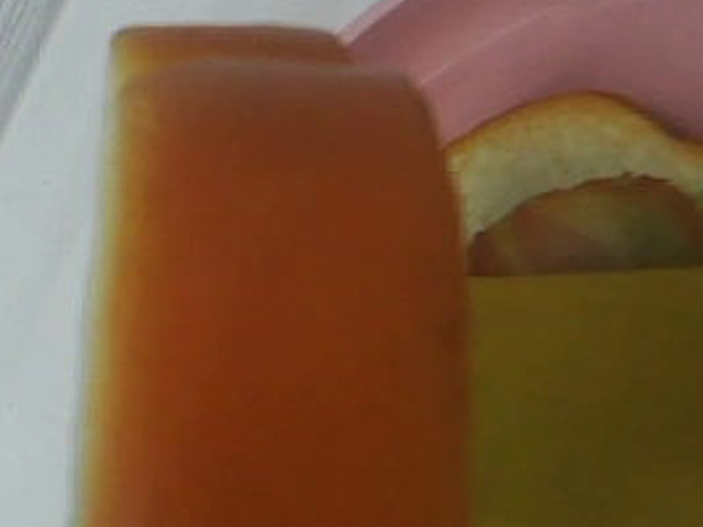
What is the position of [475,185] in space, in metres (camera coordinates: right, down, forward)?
(0.023, -0.015, 0.253)

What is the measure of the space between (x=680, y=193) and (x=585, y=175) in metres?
0.02

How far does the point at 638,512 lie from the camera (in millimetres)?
228

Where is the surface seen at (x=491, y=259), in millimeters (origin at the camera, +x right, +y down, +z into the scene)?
(25, -1, 244)

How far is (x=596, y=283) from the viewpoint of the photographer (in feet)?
0.77

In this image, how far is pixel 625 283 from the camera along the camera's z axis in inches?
9.24

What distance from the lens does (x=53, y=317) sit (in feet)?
0.98

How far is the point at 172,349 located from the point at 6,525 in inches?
9.80

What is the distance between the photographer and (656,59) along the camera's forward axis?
261mm

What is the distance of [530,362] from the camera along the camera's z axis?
235 millimetres

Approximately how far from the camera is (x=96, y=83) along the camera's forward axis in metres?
0.30

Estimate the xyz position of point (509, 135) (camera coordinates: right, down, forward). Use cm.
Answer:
(2.9, -2.4, 25.3)

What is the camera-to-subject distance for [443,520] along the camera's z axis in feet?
0.24

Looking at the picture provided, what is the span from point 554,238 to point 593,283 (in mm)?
11

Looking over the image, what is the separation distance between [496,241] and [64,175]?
0.11 m

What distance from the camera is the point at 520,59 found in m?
0.27

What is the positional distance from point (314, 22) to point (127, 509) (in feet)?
0.75
